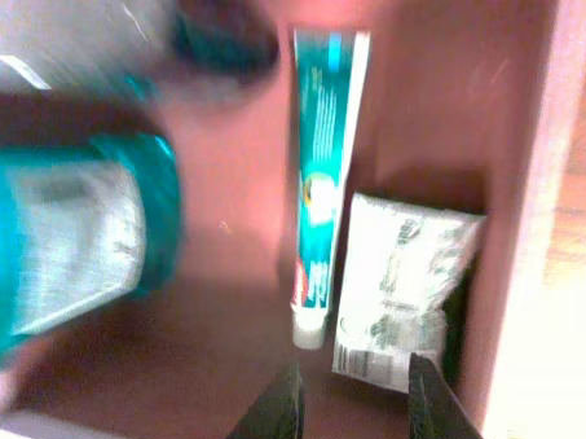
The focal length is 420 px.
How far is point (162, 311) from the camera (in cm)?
24.1
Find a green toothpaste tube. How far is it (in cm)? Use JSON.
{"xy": [331, 52], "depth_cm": 18.8}
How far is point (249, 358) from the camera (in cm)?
23.6
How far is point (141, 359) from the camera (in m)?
0.227
